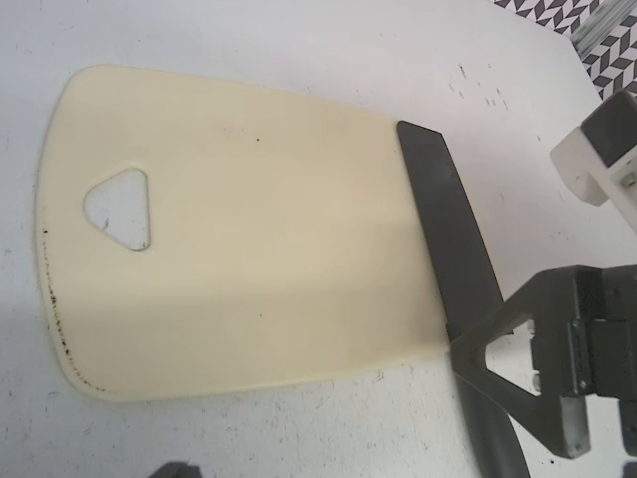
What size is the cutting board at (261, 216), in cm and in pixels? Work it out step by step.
Physical span ≈ 24.9 cm
Opposite edges: (36, 246), (412, 197)
Span in pixels = √((412 − 36)² + (246 − 197)²) = 379 px
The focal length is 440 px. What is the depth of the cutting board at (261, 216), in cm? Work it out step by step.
Depth = focal length × physical span / span in pixels = 440 × 24.9 / 379 = 28.9 cm
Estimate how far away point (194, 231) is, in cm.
25.4
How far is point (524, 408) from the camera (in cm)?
19.9
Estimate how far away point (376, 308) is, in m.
0.295
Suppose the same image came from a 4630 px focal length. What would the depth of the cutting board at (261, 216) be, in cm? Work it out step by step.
Depth = focal length × physical span / span in pixels = 4630 × 24.9 / 379 = 304.2 cm
